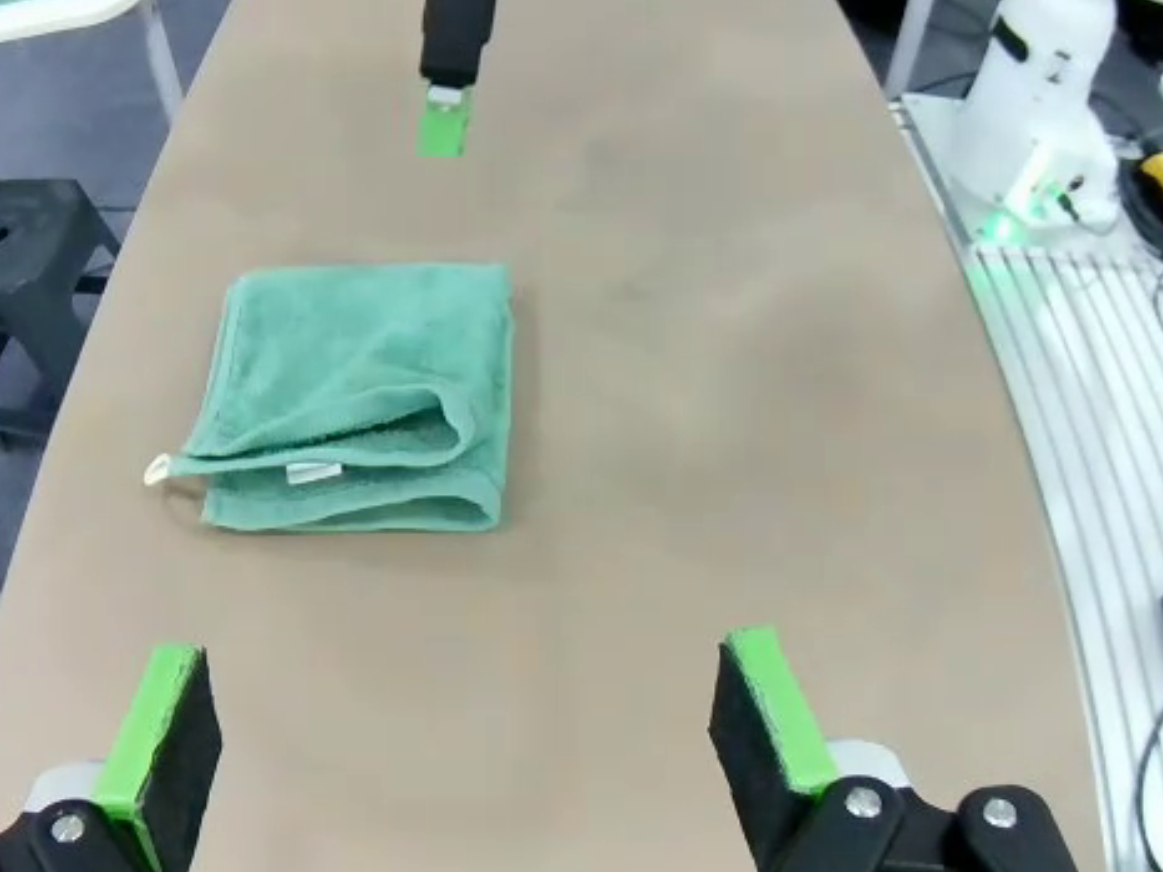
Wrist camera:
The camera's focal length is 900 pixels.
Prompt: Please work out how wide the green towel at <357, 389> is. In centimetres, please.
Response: Roughly 17.7 cm.

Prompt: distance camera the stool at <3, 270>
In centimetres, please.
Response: Roughly 129.9 cm.

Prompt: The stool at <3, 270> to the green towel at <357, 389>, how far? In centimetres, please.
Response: Roughly 105.0 cm.

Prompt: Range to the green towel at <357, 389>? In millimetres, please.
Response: Roughly 516 mm.

